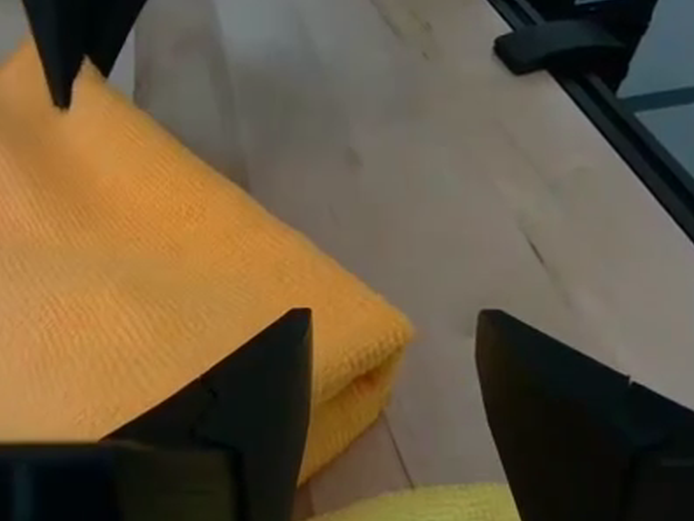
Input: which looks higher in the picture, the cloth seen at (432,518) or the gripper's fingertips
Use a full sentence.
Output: In the picture, the gripper's fingertips appear higher than the cloth seen at (432,518).
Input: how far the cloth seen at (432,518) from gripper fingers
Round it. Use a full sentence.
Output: Right now, the cloth seen at (432,518) is 5 centimeters from the gripper tips.
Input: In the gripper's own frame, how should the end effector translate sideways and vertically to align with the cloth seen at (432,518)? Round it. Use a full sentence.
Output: The in-plane displacement from the gripper axis to the cloth seen at (432,518) amounts to 1 centimeter right and 5 centimeters down.
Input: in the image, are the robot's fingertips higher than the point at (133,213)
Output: No.
